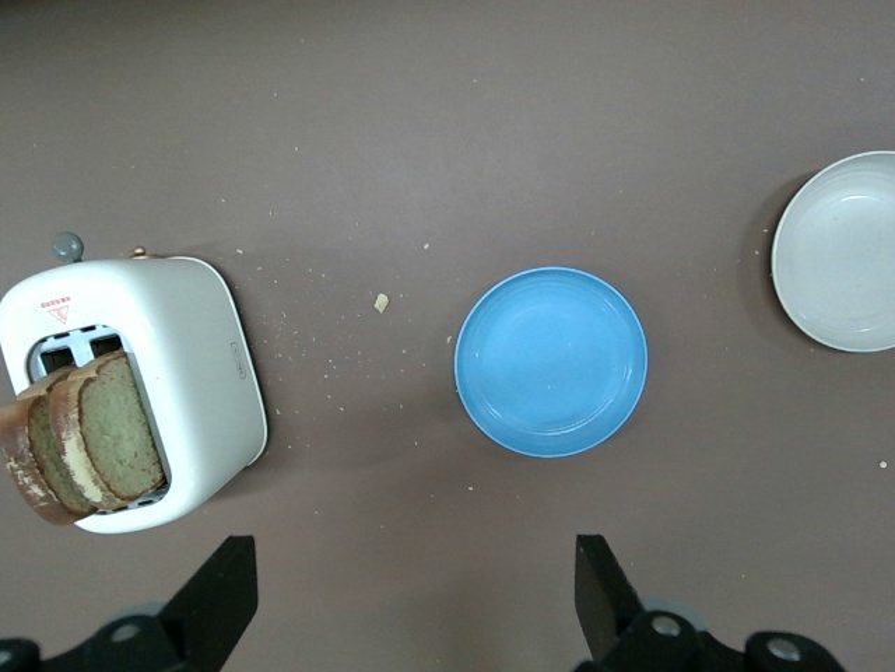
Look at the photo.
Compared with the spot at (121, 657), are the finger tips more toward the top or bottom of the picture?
top
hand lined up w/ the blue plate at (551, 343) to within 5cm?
no
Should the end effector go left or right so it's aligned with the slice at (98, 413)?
left
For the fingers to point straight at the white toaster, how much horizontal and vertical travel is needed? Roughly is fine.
left by 22cm, up by 6cm
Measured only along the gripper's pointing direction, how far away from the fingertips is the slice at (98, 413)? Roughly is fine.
about 22cm
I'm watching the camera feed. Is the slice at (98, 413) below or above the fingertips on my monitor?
above
